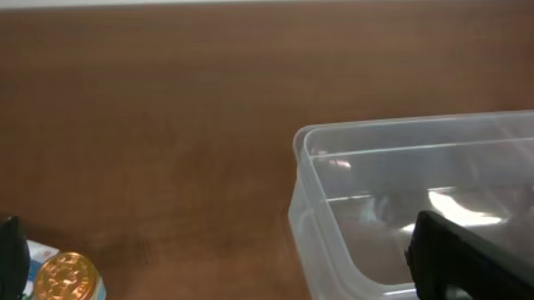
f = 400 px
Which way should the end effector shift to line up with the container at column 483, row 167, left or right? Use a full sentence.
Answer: Compared with the jaws, the container at column 483, row 167 is off to the right.
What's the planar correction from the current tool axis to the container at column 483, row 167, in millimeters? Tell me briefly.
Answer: You'd move 251mm right and 158mm down.
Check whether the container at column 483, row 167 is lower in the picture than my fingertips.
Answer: No.
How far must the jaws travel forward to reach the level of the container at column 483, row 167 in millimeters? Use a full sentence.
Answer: Measured along the approach axis, the fingertips are short of the container at column 483, row 167 by 240mm.
